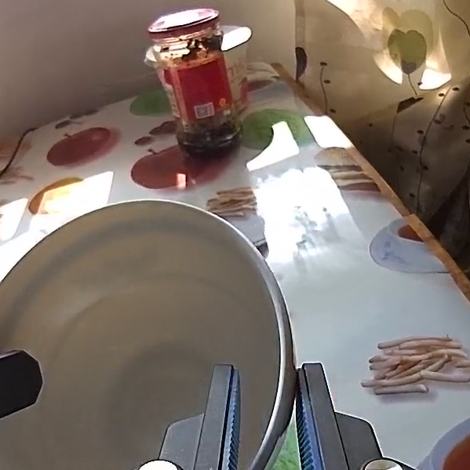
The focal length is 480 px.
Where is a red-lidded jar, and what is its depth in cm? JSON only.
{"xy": [189, 58], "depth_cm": 39.1}
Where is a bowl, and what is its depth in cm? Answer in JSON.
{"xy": [128, 306], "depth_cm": 16.5}
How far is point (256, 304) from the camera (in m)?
0.139
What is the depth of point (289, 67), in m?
0.650
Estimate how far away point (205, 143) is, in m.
0.448
